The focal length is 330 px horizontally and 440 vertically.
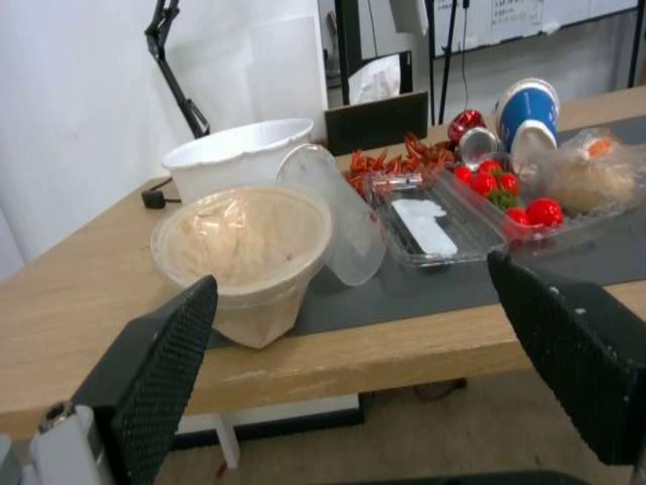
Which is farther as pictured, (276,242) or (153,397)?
(276,242)

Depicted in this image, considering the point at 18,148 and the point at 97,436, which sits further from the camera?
the point at 18,148

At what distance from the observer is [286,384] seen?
0.760 ft

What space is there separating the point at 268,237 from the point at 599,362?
0.287 meters

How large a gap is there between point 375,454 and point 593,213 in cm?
84.7

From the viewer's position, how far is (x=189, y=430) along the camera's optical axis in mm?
1098

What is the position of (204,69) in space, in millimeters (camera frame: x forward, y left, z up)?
(756, 278, 315)

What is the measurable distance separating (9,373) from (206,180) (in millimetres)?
221

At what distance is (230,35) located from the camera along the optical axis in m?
0.732

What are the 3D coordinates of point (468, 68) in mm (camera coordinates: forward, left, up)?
(2664, -1175, 1117)

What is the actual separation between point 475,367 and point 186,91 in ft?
2.545

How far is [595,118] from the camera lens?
0.578 metres

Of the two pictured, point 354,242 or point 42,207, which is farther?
point 42,207

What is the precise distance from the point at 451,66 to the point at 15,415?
9.716ft

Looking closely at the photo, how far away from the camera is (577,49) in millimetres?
2615

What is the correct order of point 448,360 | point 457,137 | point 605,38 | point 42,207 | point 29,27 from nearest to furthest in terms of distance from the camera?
point 448,360 < point 457,137 < point 29,27 < point 42,207 < point 605,38

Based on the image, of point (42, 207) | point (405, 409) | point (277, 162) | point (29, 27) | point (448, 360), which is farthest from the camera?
point (405, 409)

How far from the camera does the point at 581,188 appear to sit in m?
0.325

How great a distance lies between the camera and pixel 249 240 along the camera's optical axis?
1.114 ft

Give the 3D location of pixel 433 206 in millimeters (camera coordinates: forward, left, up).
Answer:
(377, -125, 38)

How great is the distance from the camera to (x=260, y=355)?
0.248 meters

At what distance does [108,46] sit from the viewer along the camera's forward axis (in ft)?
2.418

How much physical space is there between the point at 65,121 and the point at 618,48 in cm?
363.5
